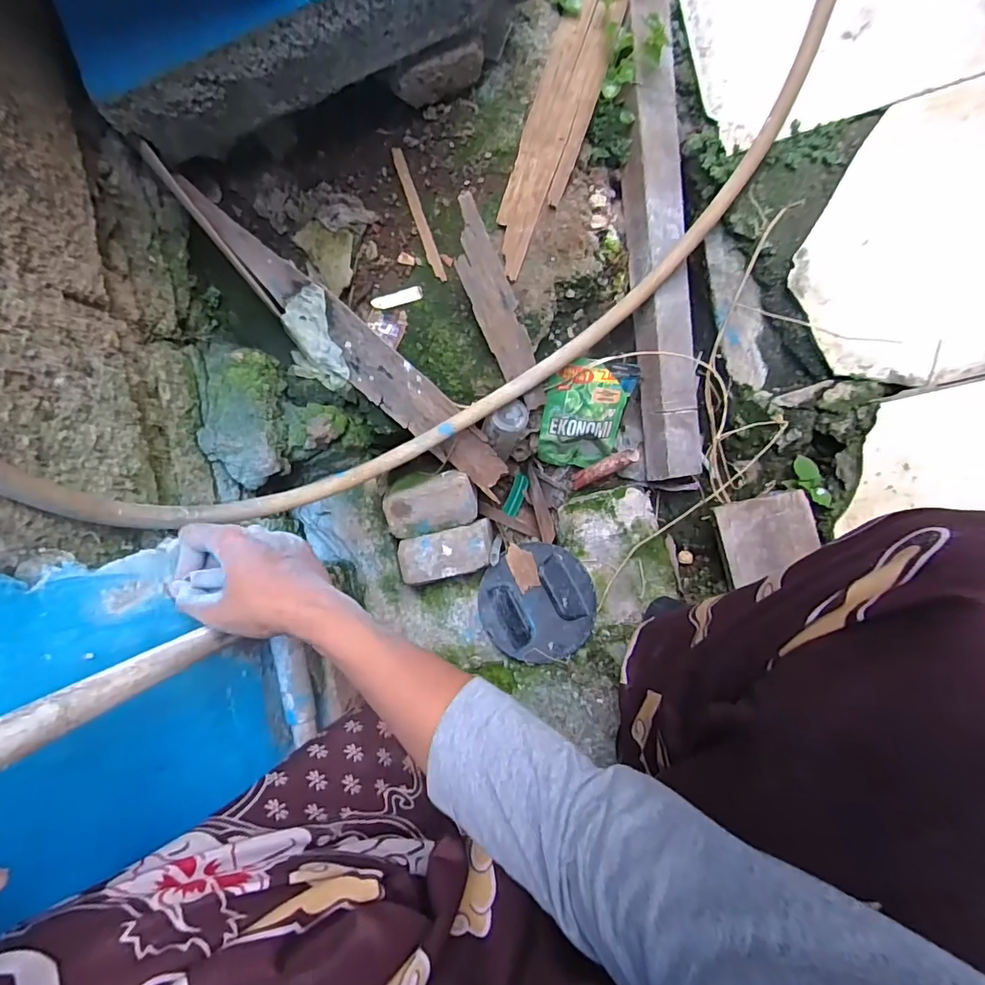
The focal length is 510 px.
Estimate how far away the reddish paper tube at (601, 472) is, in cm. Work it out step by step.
Edges: (571, 486), (639, 451)
Real span ≈ 10.1 cm
Span in the image = √((639 − 571)² + (486 − 451)²) = 76 px
Depth = focal length × real span / span in the image = 510 × 10.1 / 76 = 67.8 cm
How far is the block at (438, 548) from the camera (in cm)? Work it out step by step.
Edges: (399, 567), (492, 541)
Real span ≈ 11.9 cm
Span in the image = √((492 − 399)² + (567 − 541)²) = 97 px
Depth = focal length × real span / span in the image = 510 × 11.9 / 97 = 62.6 cm
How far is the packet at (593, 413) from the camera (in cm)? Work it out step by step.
Edges: (597, 361), (578, 468)
Real span ≈ 13.6 cm
Span in the image = √((597 − 578)² + (468 − 361)²) = 109 px
Depth = focal length × real span / span in the image = 510 × 13.6 / 109 = 63.6 cm
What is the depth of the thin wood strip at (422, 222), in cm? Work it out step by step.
Edges: (393, 147), (442, 281)
Real span ≈ 16.3 cm
Span in the image = √((442 − 393)² + (281 − 147)²) = 143 px
Depth = focal length × real span / span in the image = 510 × 16.3 / 143 = 58.1 cm
